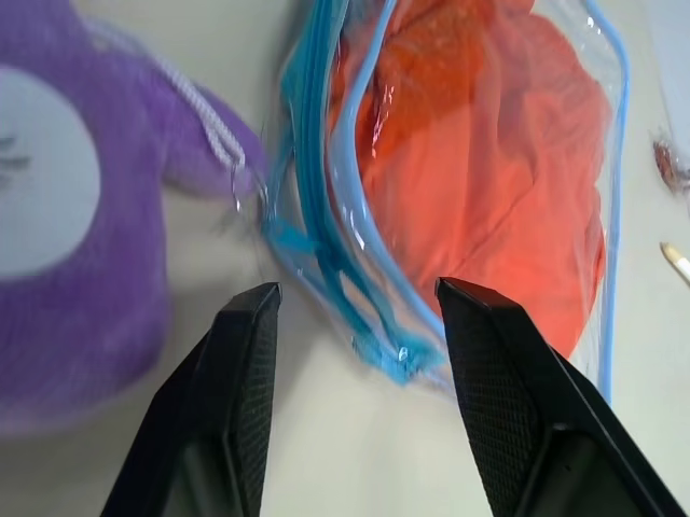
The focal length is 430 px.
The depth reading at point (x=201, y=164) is 13 cm.
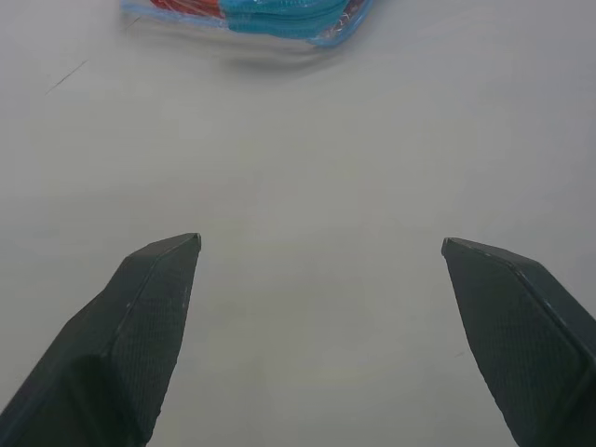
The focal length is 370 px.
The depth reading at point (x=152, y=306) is 7 cm.
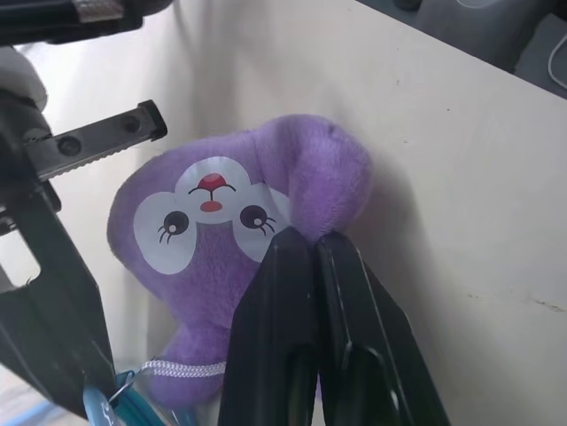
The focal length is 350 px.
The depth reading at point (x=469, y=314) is 10 cm.
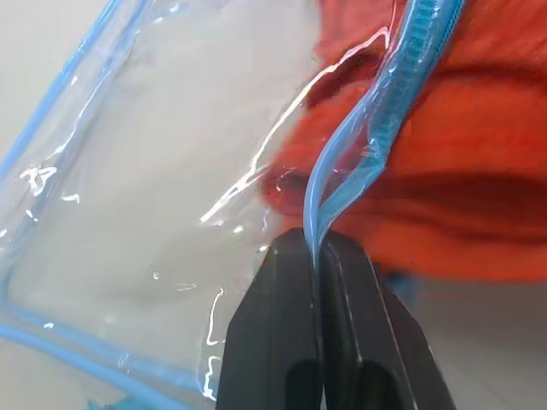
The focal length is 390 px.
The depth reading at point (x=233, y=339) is 6 cm.
